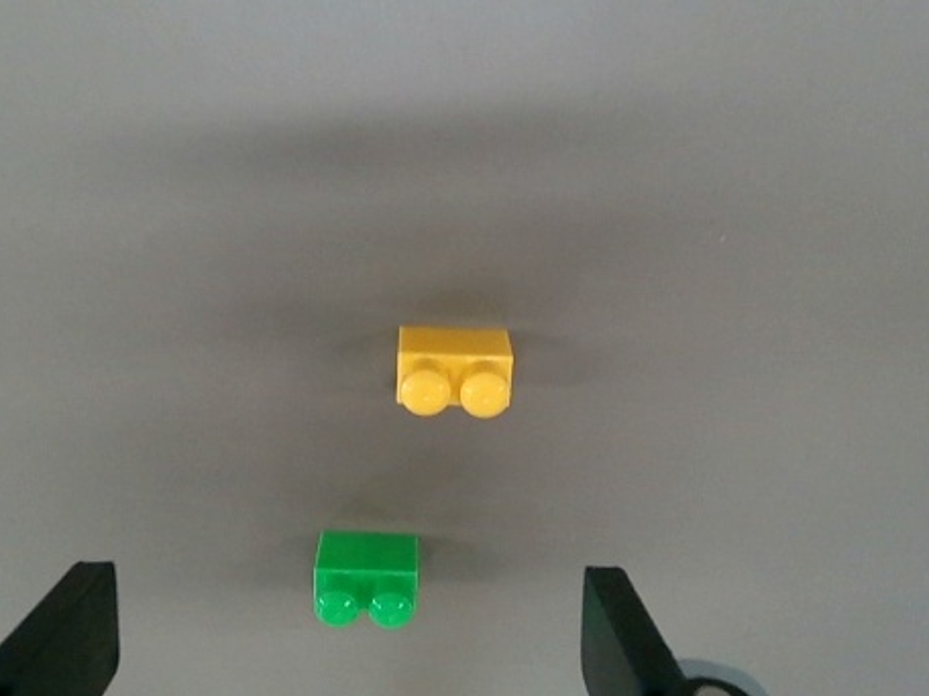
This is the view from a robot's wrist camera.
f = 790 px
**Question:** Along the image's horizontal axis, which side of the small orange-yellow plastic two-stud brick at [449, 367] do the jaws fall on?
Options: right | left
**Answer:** left

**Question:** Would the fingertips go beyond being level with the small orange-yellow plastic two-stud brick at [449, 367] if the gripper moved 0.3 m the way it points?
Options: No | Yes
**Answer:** Yes

